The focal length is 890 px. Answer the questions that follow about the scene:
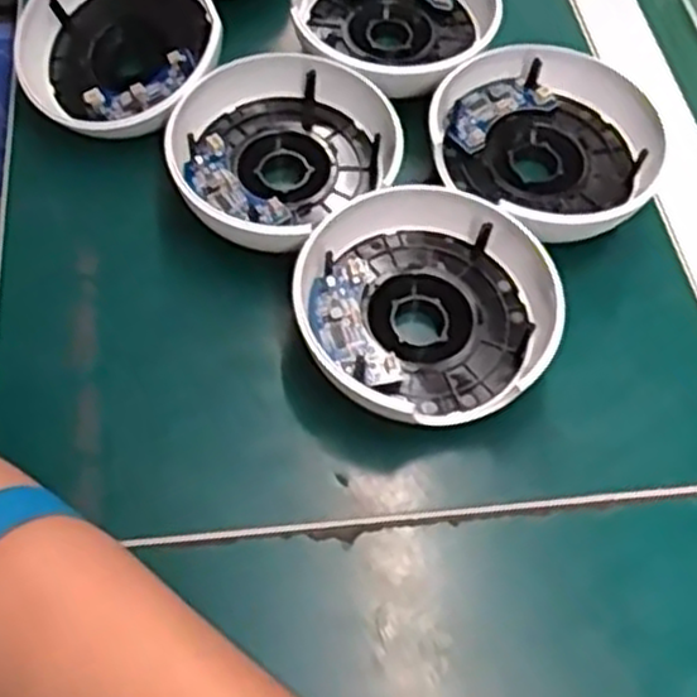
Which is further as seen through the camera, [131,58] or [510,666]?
[131,58]

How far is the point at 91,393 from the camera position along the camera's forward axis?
41.3cm

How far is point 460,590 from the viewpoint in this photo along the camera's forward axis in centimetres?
38.6

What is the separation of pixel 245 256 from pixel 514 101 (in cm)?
17.2

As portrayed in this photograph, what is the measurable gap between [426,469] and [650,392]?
0.113 meters

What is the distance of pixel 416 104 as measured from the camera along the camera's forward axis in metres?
0.485

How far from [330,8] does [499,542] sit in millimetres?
324

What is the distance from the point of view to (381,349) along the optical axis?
413 mm

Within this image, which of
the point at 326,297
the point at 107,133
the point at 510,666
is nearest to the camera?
the point at 510,666

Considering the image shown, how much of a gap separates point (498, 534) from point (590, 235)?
15.3 cm

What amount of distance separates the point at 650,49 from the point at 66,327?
386 mm

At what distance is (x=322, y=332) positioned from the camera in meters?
0.411

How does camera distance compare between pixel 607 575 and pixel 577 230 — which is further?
pixel 577 230

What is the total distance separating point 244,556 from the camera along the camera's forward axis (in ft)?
1.269

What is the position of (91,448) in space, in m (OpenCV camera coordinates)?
(-0.116, 0.045, 0.398)

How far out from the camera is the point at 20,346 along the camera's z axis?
1.347 feet

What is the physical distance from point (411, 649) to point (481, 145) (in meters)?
0.250

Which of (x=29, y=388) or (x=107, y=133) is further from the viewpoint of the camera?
(x=107, y=133)

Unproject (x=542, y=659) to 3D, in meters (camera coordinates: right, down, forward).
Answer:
(0.075, 0.121, 0.376)

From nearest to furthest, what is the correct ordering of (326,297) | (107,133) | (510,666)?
(510,666) < (326,297) < (107,133)

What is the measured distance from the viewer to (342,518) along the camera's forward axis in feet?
1.304

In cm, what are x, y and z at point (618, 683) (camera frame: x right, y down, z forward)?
(10.3, 12.9, 37.4)

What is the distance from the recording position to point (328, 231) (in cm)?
42.4
